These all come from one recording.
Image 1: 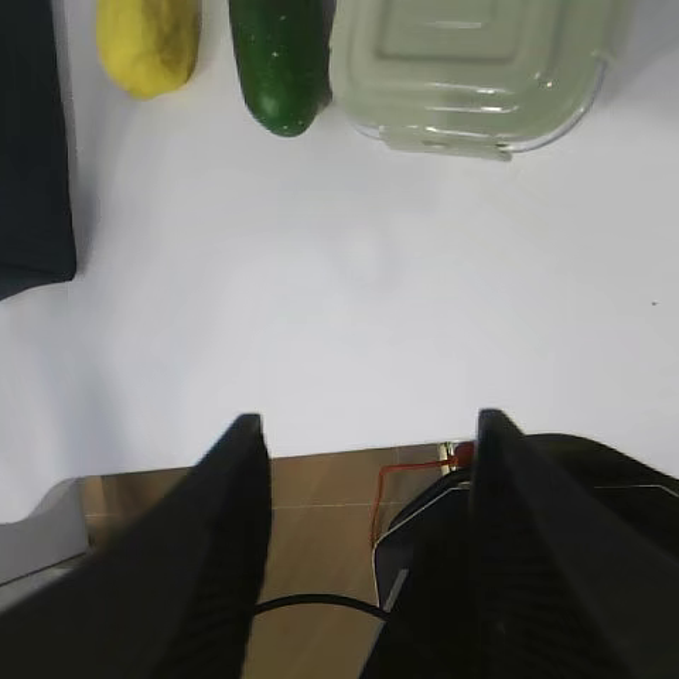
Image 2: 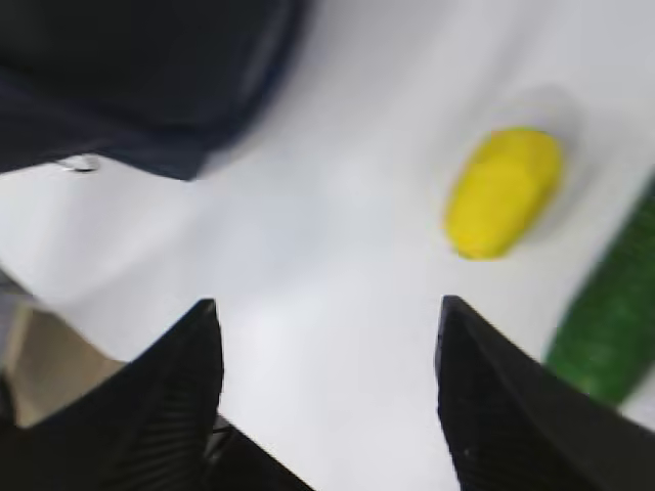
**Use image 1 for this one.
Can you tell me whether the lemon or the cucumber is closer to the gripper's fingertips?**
The cucumber

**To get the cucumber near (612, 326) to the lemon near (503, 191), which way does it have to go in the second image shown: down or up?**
Up

